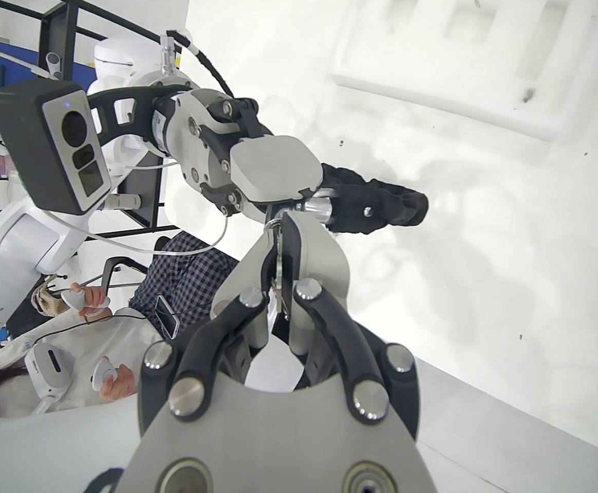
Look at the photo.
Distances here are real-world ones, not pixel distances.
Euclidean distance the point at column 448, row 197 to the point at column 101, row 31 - 283.4 cm.
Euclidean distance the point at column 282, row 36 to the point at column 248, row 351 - 53.8 cm.
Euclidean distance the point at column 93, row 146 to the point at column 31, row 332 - 91.4 cm.
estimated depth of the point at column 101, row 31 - 168.8 cm.
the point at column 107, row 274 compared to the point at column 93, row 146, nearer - The point at column 93, row 146.
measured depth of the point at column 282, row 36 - 41.6 cm.
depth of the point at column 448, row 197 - 34.7 cm.
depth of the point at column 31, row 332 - 66.5 cm.
